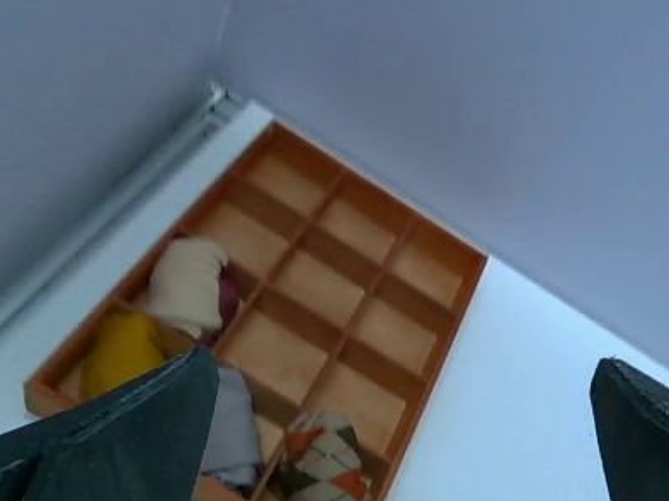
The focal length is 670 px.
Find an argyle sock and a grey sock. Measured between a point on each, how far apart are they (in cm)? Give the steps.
Argyle sock: at (327, 476), depth: about 47.9 cm
Grey sock: at (234, 428), depth: about 47.1 cm
Difference in the image plane: about 7.4 cm
Depth difference = 47.9 - 47.1 = 0.8 cm
Straight-line distance = sqrt(difference in the image plane^2 + depth difference^2) = sqrt(7.4^2 + 0.8^2) = 7.4 cm
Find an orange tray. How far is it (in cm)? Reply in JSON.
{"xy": [438, 317], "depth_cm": 64.8}
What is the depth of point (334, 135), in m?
0.701
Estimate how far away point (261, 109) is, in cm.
71.1
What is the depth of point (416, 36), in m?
0.590
